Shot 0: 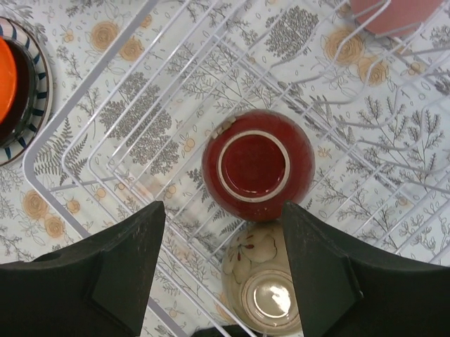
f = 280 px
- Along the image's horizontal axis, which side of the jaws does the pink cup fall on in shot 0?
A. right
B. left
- A
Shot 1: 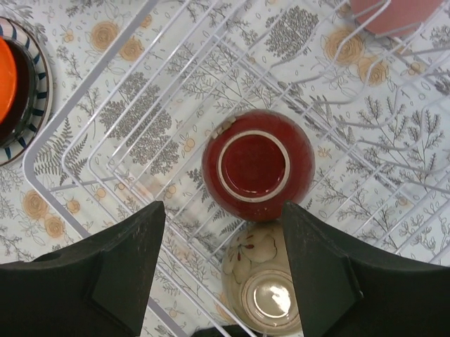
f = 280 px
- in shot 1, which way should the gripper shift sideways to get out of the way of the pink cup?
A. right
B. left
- B
